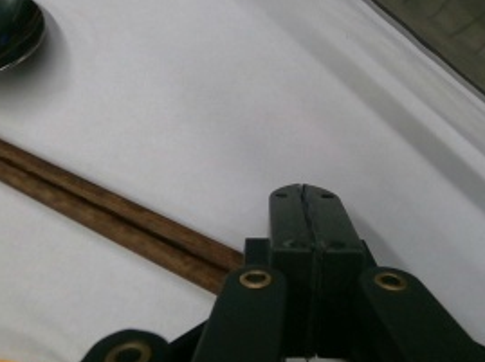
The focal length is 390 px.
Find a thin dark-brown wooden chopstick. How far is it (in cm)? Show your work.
Location: (181, 249)
Edges: (45, 202), (61, 170)
Apparent size = √((61 - 45)² + (202 - 170)²) = 36 px
Actual size ≈ 1.1 cm
Depth = focal length × actual size / apparent size = 390 × 1.1 / 36 = 11.9 cm
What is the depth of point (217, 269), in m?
0.110
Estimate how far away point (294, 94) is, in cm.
13.0
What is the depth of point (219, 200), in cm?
11.7
